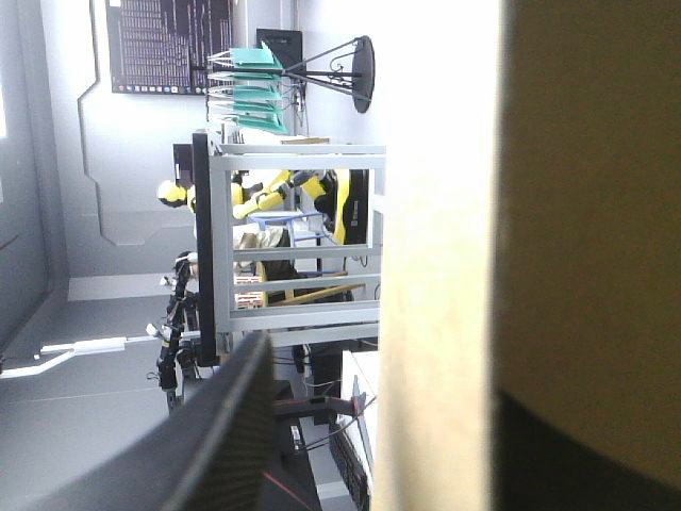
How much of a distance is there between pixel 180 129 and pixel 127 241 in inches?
46.50

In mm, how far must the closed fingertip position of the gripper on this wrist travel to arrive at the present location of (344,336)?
1923

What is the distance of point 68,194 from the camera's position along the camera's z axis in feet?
15.90

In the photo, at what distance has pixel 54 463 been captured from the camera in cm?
306.0

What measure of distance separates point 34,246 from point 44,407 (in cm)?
176.2

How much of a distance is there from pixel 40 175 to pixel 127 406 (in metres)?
2.41

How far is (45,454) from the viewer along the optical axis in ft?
10.23

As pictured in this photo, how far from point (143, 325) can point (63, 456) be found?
63.90 inches

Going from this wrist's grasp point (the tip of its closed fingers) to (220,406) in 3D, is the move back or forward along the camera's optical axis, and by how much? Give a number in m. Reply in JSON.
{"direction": "back", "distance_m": 0.036}

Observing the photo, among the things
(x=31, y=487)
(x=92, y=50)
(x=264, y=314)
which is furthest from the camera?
(x=92, y=50)

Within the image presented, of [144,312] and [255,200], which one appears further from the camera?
[144,312]

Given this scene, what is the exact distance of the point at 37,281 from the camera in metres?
4.76

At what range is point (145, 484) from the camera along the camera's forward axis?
0.208ft

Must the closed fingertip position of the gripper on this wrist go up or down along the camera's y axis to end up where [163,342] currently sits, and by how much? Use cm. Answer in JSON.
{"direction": "down", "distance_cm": 37.5}

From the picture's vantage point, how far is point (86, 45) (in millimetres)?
4564

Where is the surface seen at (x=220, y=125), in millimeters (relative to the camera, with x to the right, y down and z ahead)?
(-736, -664, 3354)

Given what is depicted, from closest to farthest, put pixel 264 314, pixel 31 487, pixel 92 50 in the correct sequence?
pixel 264 314 < pixel 31 487 < pixel 92 50

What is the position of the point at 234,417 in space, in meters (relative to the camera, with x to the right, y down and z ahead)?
(-0.016, 0.030, 0.084)

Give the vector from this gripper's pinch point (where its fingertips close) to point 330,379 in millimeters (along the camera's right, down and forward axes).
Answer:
(-27, 584, 2039)

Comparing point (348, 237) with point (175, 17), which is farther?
point (175, 17)

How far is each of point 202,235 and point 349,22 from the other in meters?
2.15

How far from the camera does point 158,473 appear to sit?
0.07 meters

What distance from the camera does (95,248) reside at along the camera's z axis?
4999 millimetres

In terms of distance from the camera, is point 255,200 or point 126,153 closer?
point 255,200

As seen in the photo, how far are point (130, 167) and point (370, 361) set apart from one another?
3.88 meters

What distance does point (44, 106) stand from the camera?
15.161 ft

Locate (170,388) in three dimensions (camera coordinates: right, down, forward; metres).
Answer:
(-0.587, 0.563, 1.876)
